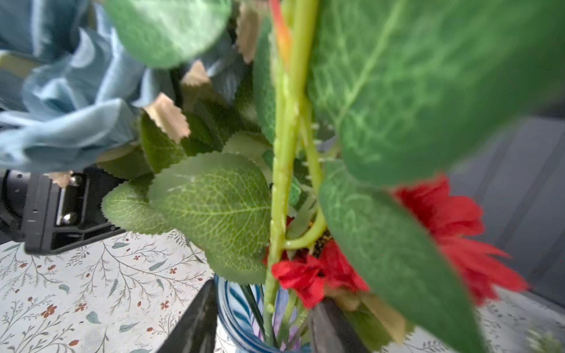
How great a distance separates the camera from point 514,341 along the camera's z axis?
36.1cm

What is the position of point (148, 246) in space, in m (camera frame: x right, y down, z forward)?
(-0.282, 0.137, 0.449)

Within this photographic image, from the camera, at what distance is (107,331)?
0.314m

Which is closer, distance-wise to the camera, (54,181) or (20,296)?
(54,181)

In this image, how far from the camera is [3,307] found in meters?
0.324

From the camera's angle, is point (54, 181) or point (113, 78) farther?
point (54, 181)

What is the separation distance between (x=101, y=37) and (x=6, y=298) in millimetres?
533

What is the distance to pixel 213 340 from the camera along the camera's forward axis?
0.090 m

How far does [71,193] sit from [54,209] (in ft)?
0.035

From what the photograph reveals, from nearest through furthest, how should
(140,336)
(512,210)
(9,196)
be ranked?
(9,196) < (140,336) < (512,210)

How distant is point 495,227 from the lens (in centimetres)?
45.7

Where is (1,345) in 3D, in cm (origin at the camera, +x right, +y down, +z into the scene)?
(-39.1, 22.2, 28.4)

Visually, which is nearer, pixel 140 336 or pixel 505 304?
pixel 140 336

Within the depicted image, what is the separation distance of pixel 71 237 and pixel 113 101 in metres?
0.114

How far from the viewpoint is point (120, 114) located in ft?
0.220

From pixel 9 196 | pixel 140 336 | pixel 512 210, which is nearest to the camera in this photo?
pixel 9 196

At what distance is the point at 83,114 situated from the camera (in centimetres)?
6.2

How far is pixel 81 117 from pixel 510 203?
23.30 inches

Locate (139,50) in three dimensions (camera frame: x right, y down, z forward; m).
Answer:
(-0.039, -0.032, 0.055)

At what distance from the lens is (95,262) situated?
0.406m

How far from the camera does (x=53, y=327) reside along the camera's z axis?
31.0 cm

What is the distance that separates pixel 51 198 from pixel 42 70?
8.8 cm

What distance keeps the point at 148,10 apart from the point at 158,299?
0.421m
